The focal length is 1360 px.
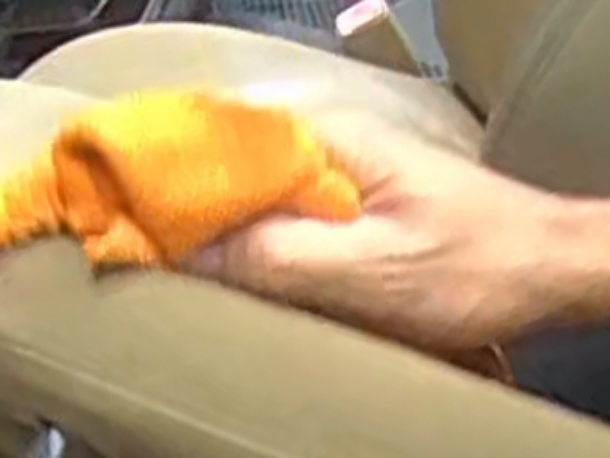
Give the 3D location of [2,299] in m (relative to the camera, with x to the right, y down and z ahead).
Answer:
(-0.085, 0.020, 0.381)

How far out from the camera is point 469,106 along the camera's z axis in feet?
3.795

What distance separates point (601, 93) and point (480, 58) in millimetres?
532

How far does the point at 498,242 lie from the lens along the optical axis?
401 millimetres

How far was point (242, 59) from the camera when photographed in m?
1.250

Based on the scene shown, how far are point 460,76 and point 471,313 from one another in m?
0.802

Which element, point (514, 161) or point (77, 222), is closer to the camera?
point (77, 222)

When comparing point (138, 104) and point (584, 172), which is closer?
point (138, 104)

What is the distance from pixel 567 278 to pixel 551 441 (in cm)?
5.6

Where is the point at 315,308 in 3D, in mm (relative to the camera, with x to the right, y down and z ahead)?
(3, 23, 391)

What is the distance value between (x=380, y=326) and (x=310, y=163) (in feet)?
0.169

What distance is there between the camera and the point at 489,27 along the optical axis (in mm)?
1182

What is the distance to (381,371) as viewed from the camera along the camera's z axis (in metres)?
0.384

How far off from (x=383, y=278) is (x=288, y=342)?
0.107 feet

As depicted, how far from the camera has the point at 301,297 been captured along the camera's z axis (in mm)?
390

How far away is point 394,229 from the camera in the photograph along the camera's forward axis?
39.5 centimetres

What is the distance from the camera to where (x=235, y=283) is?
392 mm

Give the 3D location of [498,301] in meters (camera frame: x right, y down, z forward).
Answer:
(0.057, 0.021, 0.398)

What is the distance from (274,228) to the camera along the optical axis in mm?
389

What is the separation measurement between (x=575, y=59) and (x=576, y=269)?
264mm

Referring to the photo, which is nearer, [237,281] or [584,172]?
[237,281]
